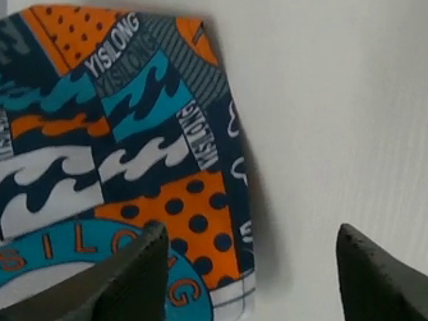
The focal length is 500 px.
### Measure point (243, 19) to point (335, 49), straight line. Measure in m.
0.083 metres

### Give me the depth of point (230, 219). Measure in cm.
31.7 centimetres

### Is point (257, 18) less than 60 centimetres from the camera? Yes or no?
yes

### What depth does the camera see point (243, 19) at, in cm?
35.6 centimetres

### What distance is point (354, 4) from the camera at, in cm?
28.6 centimetres

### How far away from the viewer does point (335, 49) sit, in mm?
300 millimetres

